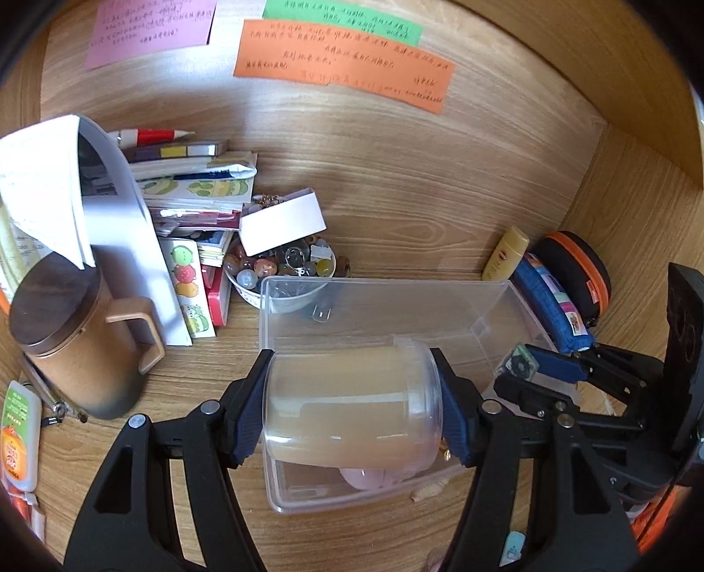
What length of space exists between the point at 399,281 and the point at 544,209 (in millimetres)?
327

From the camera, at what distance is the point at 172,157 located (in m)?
0.163

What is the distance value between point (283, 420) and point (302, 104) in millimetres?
249

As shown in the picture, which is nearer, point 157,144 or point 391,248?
point 157,144

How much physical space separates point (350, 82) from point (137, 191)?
0.203m

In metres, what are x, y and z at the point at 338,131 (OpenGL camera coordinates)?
(-0.014, 0.151, -0.235)

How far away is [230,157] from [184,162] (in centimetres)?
4.1

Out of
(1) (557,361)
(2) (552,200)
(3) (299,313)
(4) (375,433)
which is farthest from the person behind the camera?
(2) (552,200)

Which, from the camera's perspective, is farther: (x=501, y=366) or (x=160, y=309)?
(x=160, y=309)

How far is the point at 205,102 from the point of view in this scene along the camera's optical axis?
18.0 centimetres

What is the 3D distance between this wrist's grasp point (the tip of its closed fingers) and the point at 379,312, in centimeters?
12.6

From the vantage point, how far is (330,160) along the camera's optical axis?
255 mm

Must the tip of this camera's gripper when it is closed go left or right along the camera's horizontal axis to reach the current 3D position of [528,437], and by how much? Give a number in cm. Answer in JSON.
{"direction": "right", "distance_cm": 5.5}

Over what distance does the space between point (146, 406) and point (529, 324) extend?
1.202 feet

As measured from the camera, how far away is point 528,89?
0.215 meters

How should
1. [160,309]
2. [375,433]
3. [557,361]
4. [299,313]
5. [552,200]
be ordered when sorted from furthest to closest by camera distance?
[552,200], [299,313], [160,309], [557,361], [375,433]

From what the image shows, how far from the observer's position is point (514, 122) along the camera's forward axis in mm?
249

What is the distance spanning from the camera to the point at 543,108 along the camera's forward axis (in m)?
0.232

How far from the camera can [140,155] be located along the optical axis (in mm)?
151

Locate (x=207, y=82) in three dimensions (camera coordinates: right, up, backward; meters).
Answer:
(-0.131, 0.183, -0.166)

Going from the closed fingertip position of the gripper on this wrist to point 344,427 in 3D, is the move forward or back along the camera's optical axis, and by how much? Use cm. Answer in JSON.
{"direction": "back", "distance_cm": 4.4}

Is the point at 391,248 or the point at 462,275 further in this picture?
the point at 462,275

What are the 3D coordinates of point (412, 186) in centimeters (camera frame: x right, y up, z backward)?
(6.8, 11.4, -29.4)

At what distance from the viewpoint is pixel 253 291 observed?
0.717ft

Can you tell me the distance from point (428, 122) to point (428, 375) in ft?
0.851

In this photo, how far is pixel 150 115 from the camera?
0.166m

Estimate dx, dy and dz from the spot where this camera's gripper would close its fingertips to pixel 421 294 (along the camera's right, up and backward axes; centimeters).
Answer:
(6.4, 2.6, -11.4)
